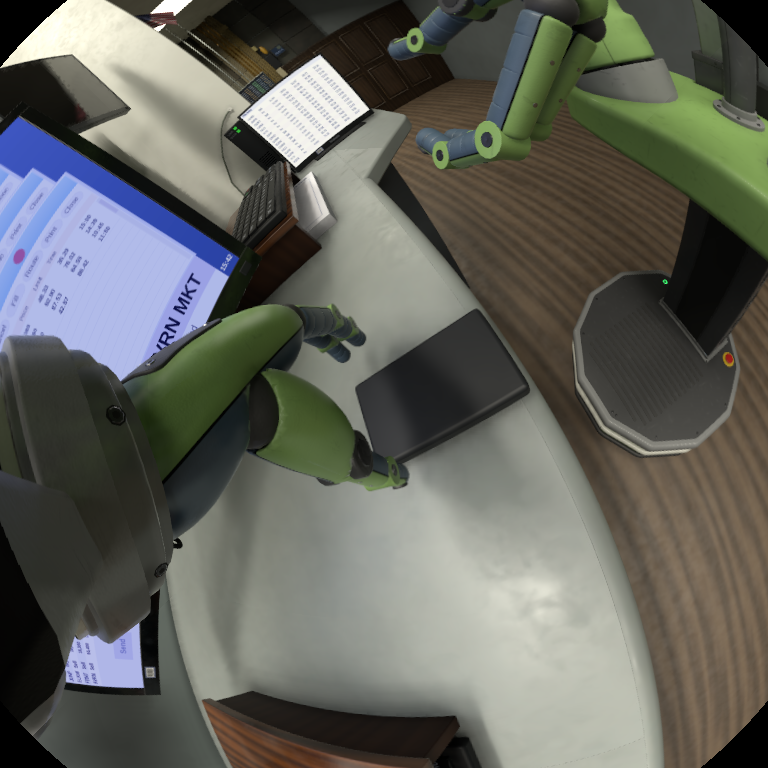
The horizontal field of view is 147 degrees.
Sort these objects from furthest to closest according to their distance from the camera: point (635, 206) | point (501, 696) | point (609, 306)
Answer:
point (635, 206) → point (609, 306) → point (501, 696)

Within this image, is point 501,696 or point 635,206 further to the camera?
point 635,206

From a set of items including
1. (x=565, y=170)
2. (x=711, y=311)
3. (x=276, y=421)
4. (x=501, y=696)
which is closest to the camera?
(x=276, y=421)

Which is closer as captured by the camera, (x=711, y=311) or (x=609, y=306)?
(x=711, y=311)

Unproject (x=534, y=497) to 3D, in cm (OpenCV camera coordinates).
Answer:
(9.7, 7.3, 16.8)

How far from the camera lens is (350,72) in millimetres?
2490

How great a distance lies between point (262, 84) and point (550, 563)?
4007 millimetres

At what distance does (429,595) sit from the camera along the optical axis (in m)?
0.177

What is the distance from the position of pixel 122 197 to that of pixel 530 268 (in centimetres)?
150.0

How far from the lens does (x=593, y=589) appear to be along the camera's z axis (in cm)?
12.2

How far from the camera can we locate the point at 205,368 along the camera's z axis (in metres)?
0.063

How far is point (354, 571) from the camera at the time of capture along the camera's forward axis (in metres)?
0.215

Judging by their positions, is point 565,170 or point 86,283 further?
point 565,170

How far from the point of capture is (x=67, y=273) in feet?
0.419

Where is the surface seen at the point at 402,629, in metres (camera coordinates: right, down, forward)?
(0.014, 0.187, 0.175)

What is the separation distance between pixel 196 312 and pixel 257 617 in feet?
1.092

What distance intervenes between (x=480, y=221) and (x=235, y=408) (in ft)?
6.061

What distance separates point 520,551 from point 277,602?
0.248 meters

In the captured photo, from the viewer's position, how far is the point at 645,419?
2.026 ft

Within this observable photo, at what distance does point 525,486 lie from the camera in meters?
0.173

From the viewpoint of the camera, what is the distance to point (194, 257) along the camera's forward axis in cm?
21.8

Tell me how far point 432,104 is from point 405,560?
445.9 centimetres

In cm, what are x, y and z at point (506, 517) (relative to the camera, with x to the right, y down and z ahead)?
(8.1, 8.8, 17.3)
